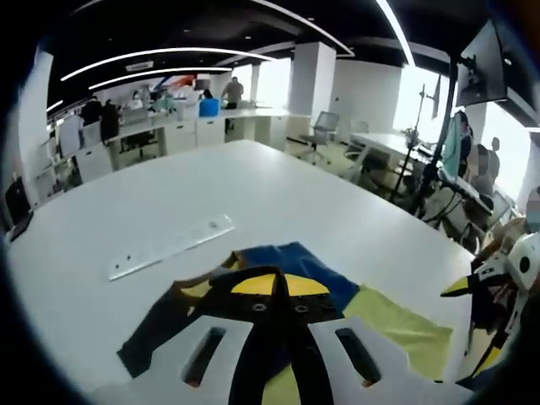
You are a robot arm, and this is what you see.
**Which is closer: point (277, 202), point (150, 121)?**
Point (277, 202).

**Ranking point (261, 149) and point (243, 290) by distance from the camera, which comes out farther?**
Point (261, 149).

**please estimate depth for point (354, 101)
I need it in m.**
About 3.912 m.

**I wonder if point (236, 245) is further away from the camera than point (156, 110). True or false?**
False.

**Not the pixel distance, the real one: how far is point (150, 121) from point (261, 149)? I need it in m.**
About 2.444 m.

